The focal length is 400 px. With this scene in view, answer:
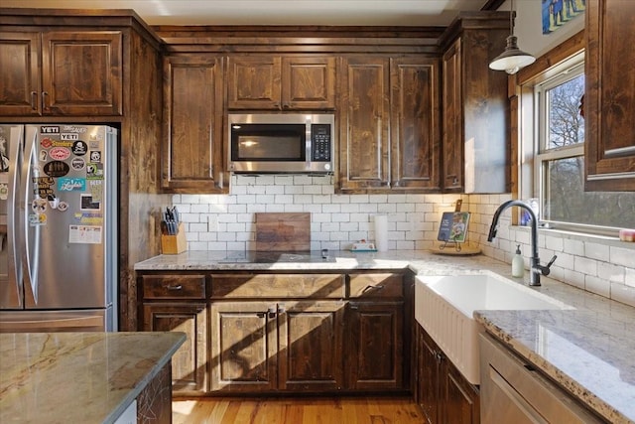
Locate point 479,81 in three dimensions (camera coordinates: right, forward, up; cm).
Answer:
(103, 258, 83)

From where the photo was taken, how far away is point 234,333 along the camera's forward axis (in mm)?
2627

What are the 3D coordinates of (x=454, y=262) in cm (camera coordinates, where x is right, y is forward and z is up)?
(88, 261, -33)

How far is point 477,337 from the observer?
1512 mm

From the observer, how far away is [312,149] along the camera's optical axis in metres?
2.88

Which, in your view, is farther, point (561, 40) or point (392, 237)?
point (392, 237)

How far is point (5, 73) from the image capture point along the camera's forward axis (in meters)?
2.54

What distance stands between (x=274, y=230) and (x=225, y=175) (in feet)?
1.99

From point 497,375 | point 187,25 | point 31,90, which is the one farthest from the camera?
point 187,25

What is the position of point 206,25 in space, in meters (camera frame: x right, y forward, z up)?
(-0.84, 3.08, 1.42)

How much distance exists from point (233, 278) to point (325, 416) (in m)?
1.03

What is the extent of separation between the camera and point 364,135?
2.95 m

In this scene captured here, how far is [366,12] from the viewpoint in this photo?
9.47ft

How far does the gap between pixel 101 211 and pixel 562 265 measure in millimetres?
2565

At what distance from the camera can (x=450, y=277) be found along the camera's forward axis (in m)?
2.33

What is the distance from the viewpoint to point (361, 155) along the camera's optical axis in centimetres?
296

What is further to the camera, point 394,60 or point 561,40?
point 394,60

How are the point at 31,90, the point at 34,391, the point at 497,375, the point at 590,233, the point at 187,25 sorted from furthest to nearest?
the point at 187,25 → the point at 31,90 → the point at 590,233 → the point at 497,375 → the point at 34,391

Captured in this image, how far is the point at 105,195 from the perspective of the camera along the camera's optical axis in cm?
243

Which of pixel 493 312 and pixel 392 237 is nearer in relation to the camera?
pixel 493 312

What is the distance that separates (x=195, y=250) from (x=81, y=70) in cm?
148

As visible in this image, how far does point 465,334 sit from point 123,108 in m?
2.33

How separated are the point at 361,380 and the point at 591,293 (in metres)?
1.47
